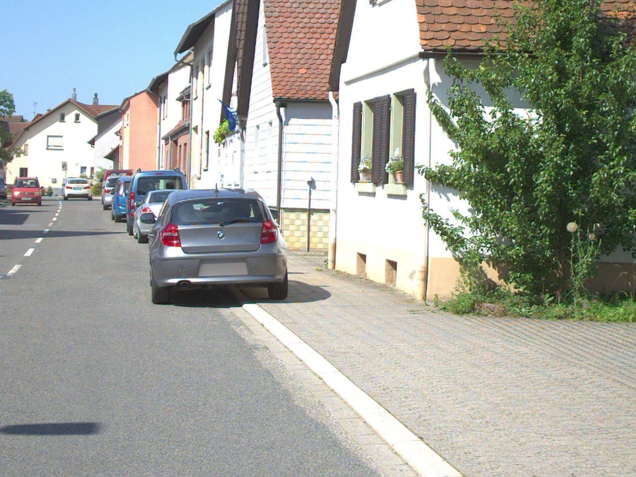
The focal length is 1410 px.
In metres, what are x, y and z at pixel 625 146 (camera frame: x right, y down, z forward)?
(3.48, -1.03, 16.06)

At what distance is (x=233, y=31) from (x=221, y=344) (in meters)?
36.9

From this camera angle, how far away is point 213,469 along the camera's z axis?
735 centimetres

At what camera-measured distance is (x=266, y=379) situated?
1068 centimetres

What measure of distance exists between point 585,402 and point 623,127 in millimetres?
7013

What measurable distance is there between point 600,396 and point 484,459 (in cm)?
244

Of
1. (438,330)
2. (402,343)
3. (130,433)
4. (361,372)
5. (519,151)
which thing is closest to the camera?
(130,433)

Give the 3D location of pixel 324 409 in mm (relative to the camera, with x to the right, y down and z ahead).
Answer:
(43, 1120, 9341)

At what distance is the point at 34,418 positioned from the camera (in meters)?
8.95

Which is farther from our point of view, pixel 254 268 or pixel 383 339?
pixel 254 268

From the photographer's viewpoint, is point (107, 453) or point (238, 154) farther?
point (238, 154)

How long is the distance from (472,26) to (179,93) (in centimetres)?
6228

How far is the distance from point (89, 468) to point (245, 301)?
10302 mm

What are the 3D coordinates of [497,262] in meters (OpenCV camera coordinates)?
(2.22, 0.30, 17.57)

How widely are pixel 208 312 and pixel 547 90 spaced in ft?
15.0

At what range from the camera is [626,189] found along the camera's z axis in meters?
15.8

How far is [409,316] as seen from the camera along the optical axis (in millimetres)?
15514

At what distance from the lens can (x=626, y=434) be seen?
8.30 meters

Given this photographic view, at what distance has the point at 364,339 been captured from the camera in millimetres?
13205

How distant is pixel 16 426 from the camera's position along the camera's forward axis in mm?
8627

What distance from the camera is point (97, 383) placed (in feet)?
33.4

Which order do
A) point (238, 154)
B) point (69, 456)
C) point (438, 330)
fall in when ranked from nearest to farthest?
point (69, 456) → point (438, 330) → point (238, 154)

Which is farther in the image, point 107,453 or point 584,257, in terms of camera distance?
point 584,257
